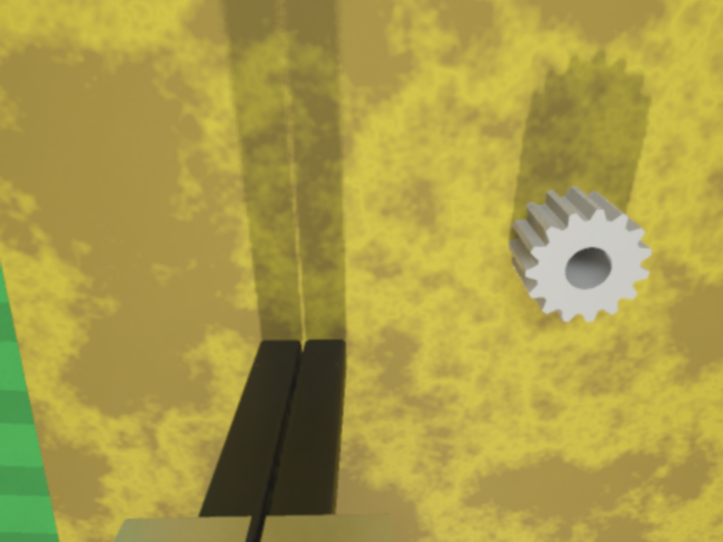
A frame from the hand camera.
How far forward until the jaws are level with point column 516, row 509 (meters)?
0.007m forward.
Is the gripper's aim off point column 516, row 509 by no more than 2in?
No.
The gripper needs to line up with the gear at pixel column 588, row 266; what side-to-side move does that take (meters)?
Approximately 0.079m to the right.
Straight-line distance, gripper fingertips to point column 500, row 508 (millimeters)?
Around 96mm, I'd say.
